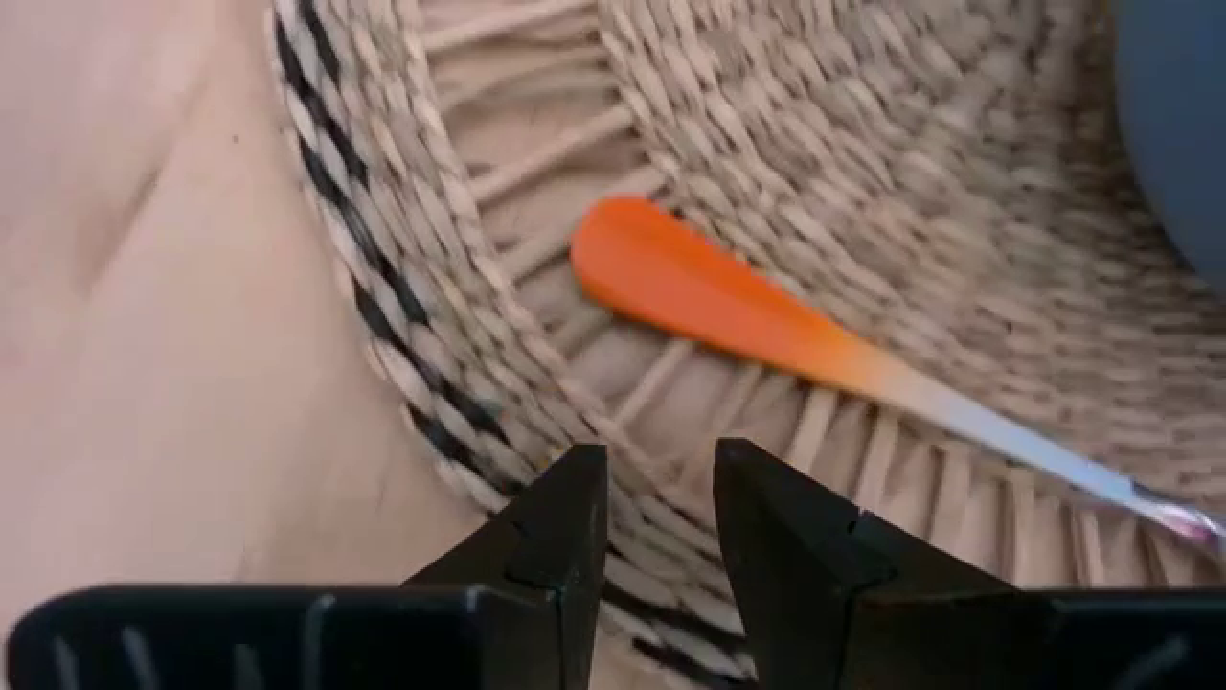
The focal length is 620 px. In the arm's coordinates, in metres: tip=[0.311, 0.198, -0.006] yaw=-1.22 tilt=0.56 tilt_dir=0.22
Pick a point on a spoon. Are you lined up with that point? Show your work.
Spoon: pixel (769, 328)
Where the gripper would land: (662, 454)
Gap right in the picture ≈ 0.019 m
Gap up in the picture ≈ 0.023 m
Picture right, in the arm's axes = (cos(yaw), sin(yaw)) = (cos(-1.22), sin(-1.22)) = (0.344, -0.939)
Picture up, in the arm's axes = (-sin(yaw), cos(yaw)) = (0.939, 0.344)
Move = gap right * picture right + gap up * picture up = 0.019 * (0.344, -0.939) + 0.023 * (0.939, 0.344) = (0.028, -0.010) m
Target = tip + move = (0.311, 0.198) + (0.028, -0.010) = (0.339, 0.188) m
Length of the move = sqrt(0.028^2 + (-0.010)^2) = 0.030 m
Lined up (within 0.02 m)? 0.030 >= 0.02, so no
